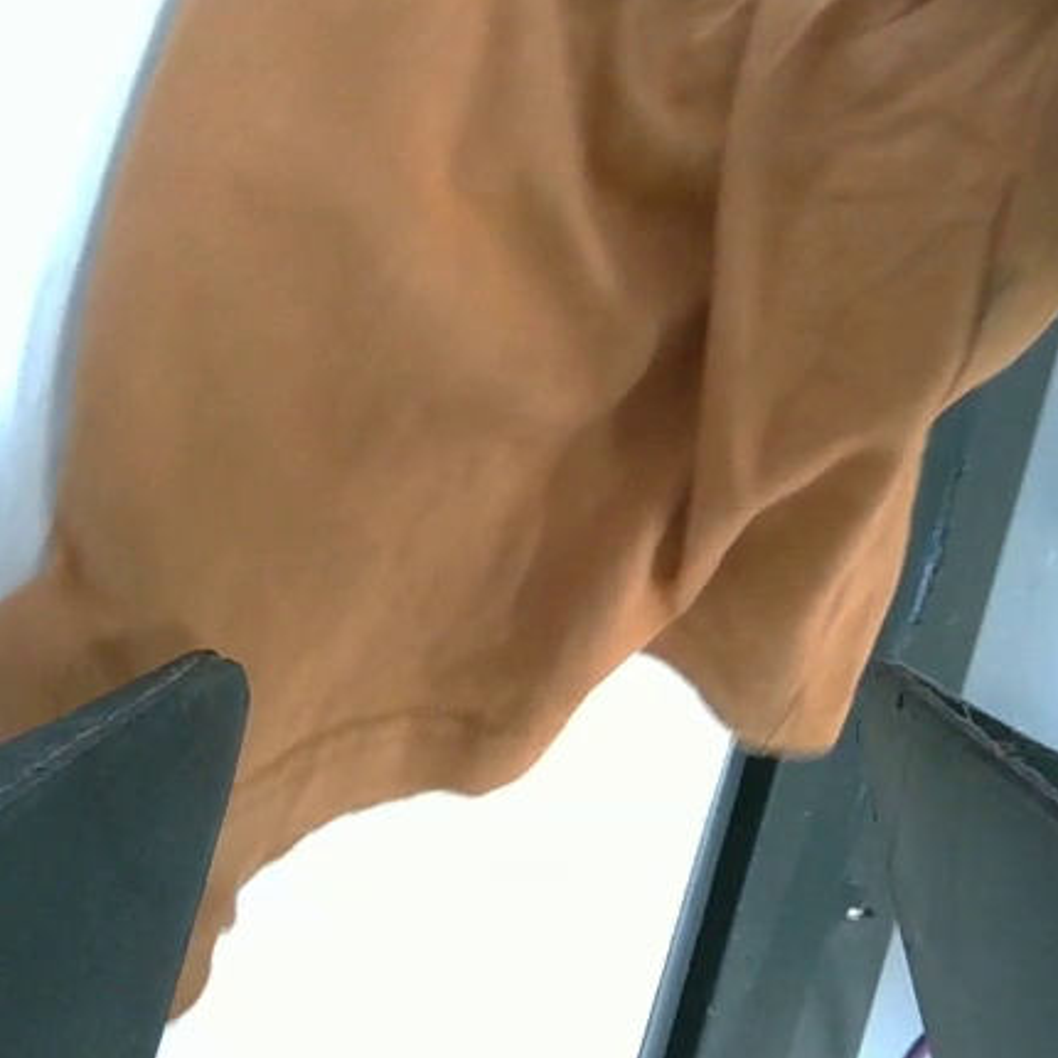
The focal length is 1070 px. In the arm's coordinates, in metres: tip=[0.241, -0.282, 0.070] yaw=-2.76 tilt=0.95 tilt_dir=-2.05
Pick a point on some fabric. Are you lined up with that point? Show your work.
Fabric: at (584, 232)
Where the gripper would land, going straight down: (326, 585)
Error right in the picture ~ 0.046 m
Error up in the picture ~ 0.058 m
Picture right, in the arm's axes = (cos(yaw), sin(yaw)) = (cos(-2.76), sin(-2.76)) = (-0.928, -0.372)
Picture up, in the arm's axes = (-sin(yaw), cos(yaw)) = (0.372, -0.928)
Move = error right * picture right + error up * picture up = 0.046 * (-0.928, -0.372) + 0.058 * (0.372, -0.928) = (-0.021, -0.071) m
Goal = tip + move = (0.241, -0.282) + (-0.021, -0.071) = (0.220, -0.353) m
Length of the move = sqrt((-0.021)**2 + (-0.071)**2) = 0.074 m
Lined up (within 0.02 m)? 0.074 >= 0.02, so no
